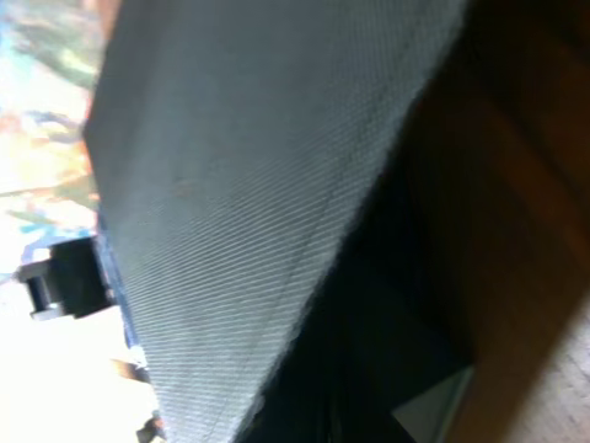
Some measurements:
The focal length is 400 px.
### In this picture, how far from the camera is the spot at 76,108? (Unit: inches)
Around 38.2 inches.

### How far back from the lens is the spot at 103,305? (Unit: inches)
The camera is 19.0 inches from the spot at 103,305.

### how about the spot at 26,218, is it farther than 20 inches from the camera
yes

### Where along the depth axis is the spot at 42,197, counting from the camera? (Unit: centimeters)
113.7 centimeters from the camera.

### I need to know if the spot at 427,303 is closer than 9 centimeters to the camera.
no

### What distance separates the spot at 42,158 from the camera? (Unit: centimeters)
It's roughly 103.8 centimeters from the lens.

